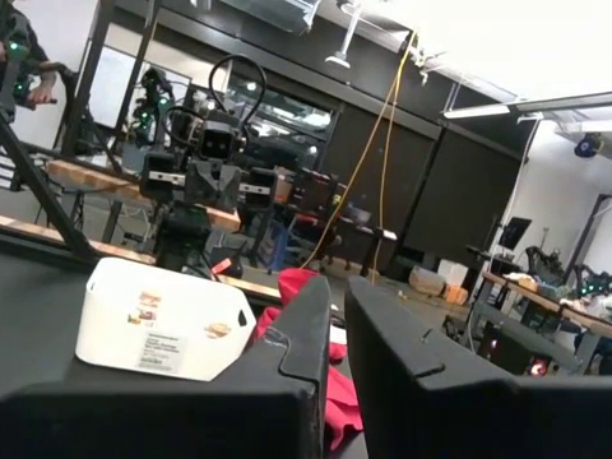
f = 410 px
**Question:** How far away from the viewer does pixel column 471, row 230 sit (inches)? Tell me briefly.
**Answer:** The depth of pixel column 471, row 230 is 149.8 in.

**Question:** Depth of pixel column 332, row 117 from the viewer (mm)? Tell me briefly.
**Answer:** Pixel column 332, row 117 appears at a camera distance of 3589 mm.

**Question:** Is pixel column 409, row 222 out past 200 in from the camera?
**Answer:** no

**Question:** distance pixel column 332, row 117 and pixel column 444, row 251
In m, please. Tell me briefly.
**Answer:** As the crow flies, pixel column 332, row 117 to pixel column 444, row 251 is 1.571 m.

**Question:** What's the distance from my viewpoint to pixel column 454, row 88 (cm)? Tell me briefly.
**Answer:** The distance from the camera to pixel column 454, row 88 is 367.5 cm.

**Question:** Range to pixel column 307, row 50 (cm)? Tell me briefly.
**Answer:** The range from the camera to pixel column 307, row 50 is 351.5 cm.

